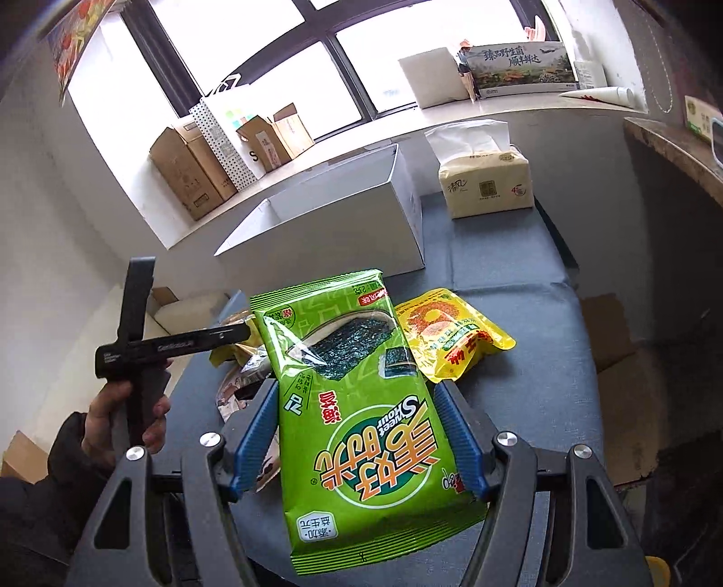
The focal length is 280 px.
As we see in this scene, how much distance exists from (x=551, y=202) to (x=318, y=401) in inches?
21.88

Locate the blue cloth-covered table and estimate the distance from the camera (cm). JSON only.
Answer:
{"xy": [533, 361], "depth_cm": 19.4}

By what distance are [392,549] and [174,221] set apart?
1206mm

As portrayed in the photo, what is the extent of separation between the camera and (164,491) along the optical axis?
57 millimetres

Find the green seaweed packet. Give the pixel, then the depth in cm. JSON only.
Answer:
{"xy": [362, 434], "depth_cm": 10.0}

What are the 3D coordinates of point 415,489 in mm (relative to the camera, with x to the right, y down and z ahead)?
(20, 61, 81)

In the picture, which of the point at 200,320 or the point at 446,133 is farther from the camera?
the point at 200,320

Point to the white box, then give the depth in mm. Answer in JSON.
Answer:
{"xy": [344, 226], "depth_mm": 315}

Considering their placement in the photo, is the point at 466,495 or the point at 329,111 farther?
the point at 329,111

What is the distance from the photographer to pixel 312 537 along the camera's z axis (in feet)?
0.240

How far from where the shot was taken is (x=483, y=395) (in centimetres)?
19.9

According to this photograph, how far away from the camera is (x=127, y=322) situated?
18.9 centimetres

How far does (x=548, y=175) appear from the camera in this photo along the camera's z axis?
377mm

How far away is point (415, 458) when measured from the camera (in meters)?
0.089

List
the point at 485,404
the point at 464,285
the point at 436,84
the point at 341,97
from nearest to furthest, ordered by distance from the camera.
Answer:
1. the point at 485,404
2. the point at 464,285
3. the point at 436,84
4. the point at 341,97

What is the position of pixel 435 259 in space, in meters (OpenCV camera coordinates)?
(0.101, -0.068, 0.343)

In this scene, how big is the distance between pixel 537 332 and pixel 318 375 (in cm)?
20.0

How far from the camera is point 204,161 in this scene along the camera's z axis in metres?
0.776

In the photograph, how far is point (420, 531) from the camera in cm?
7.4

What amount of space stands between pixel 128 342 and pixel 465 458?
0.263 meters
